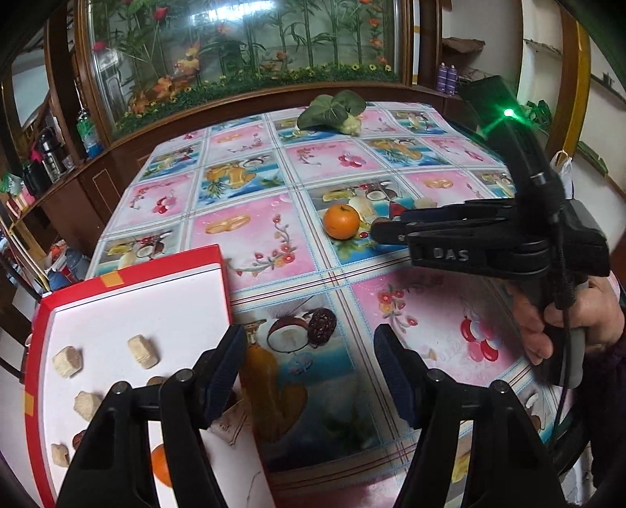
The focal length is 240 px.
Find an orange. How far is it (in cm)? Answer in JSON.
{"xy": [342, 221], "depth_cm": 21.5}
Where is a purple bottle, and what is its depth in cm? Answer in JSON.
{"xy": [450, 81], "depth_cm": 97.8}
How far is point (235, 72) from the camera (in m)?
0.916
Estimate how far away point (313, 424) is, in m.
0.129
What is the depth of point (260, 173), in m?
0.331
